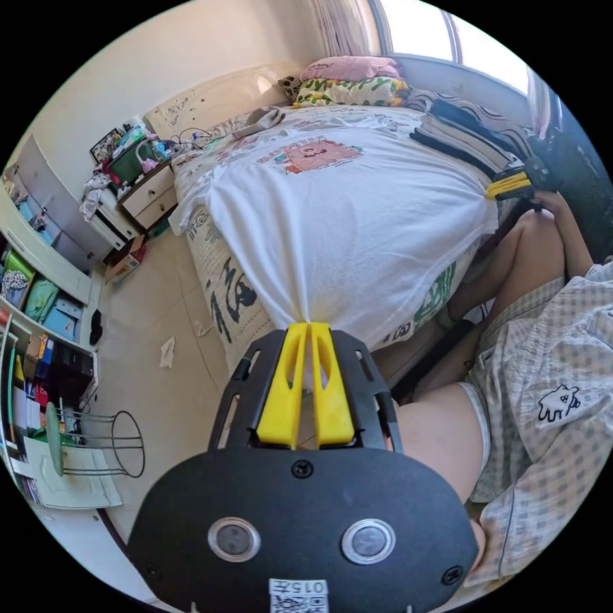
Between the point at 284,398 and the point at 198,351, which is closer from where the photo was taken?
the point at 284,398

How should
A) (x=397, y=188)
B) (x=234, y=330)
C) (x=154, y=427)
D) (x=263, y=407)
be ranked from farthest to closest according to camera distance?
(x=154, y=427), (x=397, y=188), (x=234, y=330), (x=263, y=407)

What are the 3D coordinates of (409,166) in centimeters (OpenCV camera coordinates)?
(23.3, -32.4, 33.0)

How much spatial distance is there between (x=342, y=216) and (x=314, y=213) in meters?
0.04

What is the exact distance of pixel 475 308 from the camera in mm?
571

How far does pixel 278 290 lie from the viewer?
20.4 centimetres

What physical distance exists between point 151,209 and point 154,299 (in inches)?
38.45

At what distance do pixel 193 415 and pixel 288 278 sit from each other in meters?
0.85

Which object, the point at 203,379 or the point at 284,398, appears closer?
the point at 284,398

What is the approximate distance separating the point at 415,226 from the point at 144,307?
1560 millimetres

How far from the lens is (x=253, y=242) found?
0.790 ft

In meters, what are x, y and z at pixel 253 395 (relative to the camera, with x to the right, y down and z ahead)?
(-0.022, 0.036, 0.071)

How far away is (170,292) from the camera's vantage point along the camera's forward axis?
3.466 feet

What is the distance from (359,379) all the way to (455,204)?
39.2 cm

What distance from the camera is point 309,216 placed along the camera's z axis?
0.841 ft

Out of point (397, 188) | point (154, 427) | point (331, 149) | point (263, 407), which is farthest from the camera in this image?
point (154, 427)

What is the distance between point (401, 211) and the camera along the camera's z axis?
0.25m

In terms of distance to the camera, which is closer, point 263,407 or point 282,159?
point 263,407

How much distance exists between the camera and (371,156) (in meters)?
0.37

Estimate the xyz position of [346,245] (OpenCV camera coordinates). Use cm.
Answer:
(4.8, -7.4, 22.2)

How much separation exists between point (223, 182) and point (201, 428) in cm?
93.5

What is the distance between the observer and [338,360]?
8.9cm

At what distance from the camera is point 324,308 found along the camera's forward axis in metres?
0.20
